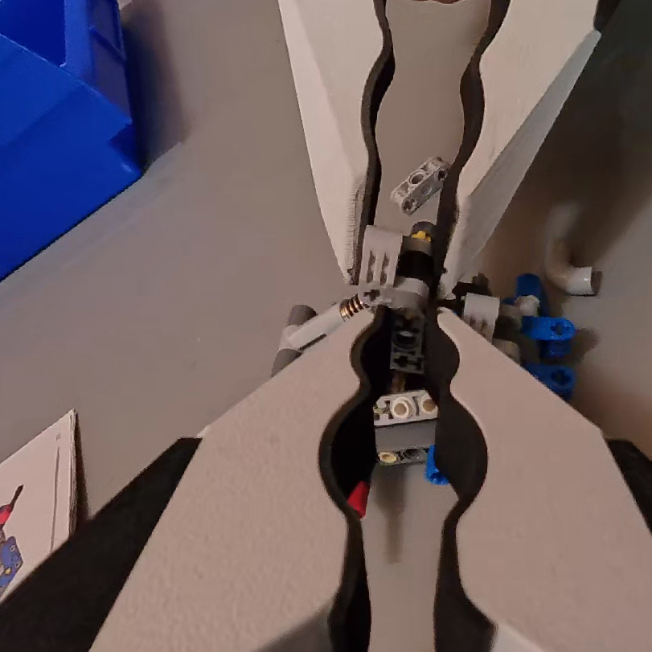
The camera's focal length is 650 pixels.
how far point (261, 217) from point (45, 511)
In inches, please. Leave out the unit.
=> 5.7
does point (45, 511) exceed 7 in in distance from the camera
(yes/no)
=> Yes
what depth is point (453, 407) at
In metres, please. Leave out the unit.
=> 0.101
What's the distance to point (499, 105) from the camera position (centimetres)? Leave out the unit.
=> 13.7
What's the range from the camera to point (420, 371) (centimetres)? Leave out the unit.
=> 14.6
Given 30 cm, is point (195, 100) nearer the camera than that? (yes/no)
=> No
